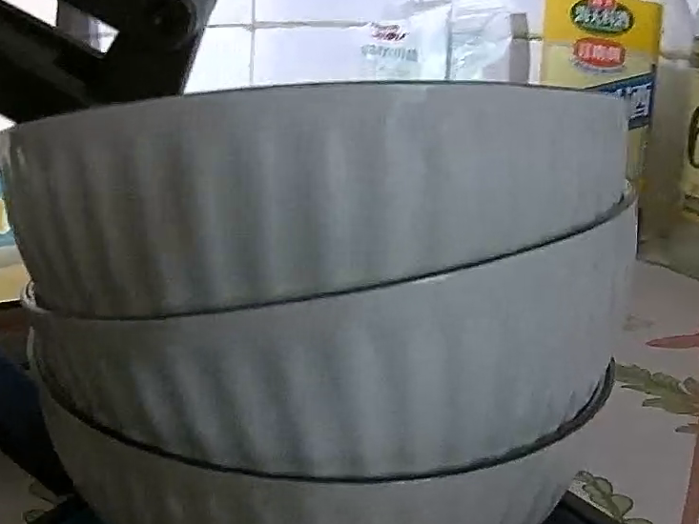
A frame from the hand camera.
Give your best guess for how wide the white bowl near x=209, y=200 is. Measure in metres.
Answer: 0.020 m
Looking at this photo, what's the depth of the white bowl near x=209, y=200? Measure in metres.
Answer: 0.065 m
